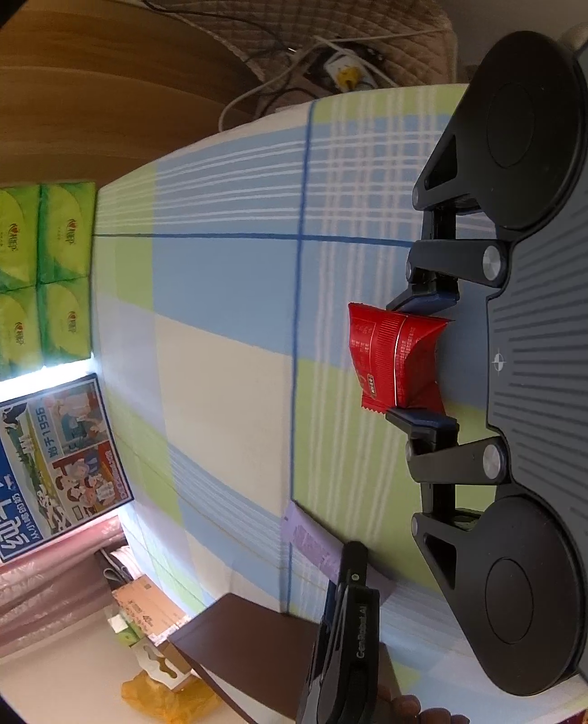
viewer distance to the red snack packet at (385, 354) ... 12.2 cm
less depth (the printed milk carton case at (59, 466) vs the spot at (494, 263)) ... The spot at (494, 263)
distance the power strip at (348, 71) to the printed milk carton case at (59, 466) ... 72.2 cm
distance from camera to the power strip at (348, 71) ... 35.9 cm
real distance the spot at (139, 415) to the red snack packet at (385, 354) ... 35.9 cm
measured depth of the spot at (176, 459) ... 34.8 cm
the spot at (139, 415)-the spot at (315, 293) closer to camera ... The spot at (315, 293)
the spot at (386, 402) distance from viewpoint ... 12.7 cm
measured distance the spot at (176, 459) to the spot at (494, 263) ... 37.0 cm
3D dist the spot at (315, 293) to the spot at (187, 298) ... 12.9 cm
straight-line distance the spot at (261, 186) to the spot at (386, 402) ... 16.3 cm
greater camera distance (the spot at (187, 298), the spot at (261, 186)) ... The spot at (187, 298)
